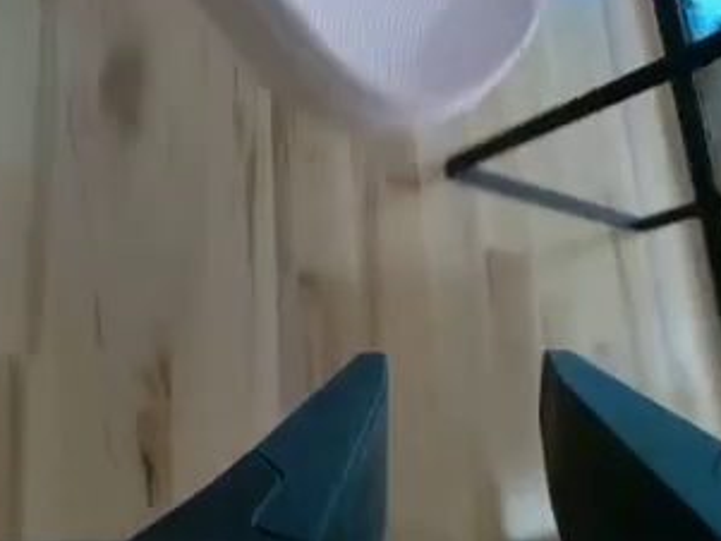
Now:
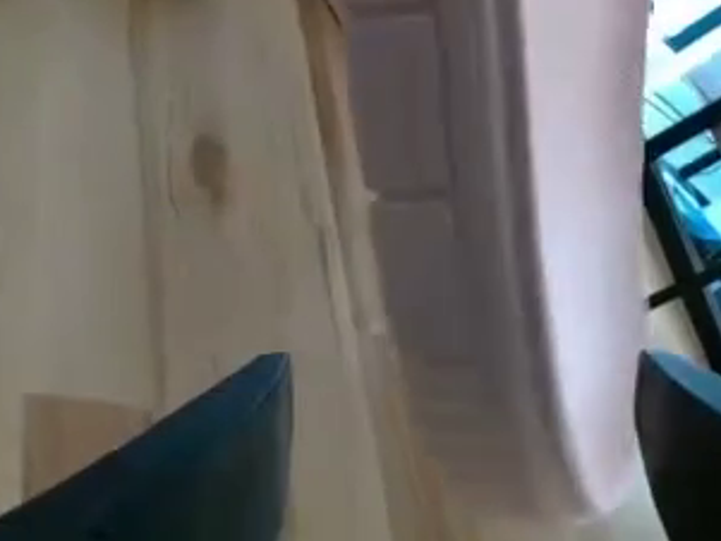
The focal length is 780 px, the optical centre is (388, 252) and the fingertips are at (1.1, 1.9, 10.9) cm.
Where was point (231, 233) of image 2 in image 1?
[140, 162]
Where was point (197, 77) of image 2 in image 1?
out of view
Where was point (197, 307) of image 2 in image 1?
[88, 247]
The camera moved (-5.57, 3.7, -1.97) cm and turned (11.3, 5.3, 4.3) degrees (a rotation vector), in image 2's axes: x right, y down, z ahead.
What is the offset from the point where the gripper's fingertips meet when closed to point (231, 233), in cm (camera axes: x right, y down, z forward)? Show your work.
In image 1: (140, 162)
Lens distortion: small
Without the rotation = (140, 162) rotated by (-11.3, -5.3, -4.3) degrees = (58, 338)
Parallax in x = 58 − 231 = -173 px
Pixels from centre = 58 − 388 = -330 px
Depth = (focal length × move right − pixels from centre × move ahead) / parallax = (780 × (-5.57) − (-330) × (-1.97)) / (-173) = (-4344.6 − 650.1) / (-173) = -4994.7 / (-173) = 28.9 cm
Right of the camera = (x − centre x) × depth / focal length = (231 − 388) × 28.9 / 780 = -5.8 cm
Down from the camera = (y − centre y) × depth / focal length = (233 − 252) × 28.9 / 780 = -0.7 cm
Offset = (right, down, depth) − fingertips = (-5.8, -0.7, 28.9) − (1.1, 1.9, 10.9) = (-6.9, -2.6, 18.0) cm
Would the fingertips close on that exact spot? no
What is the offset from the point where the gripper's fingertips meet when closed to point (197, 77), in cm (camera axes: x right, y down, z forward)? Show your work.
In image 1: out of view, so can't triangulate
Estimated depth ≈ 31.3 cm
Right of the camera = (x − centre x) × depth / focal length = (197 − 388) × 31.3 / 780 = -7.7 cm
Down from the camera = (y − centre y) × depth / focal length = (77 − 252) × 31.3 / 780 = -7.0 cm
Offset = (right, down, depth) − fingertips = (-7.7, -7.0, 31.3) − (1.1, 1.9, 10.9) = (-8.8, -8.9, 20.4) cm
Would the fingertips close on that exact spot? no
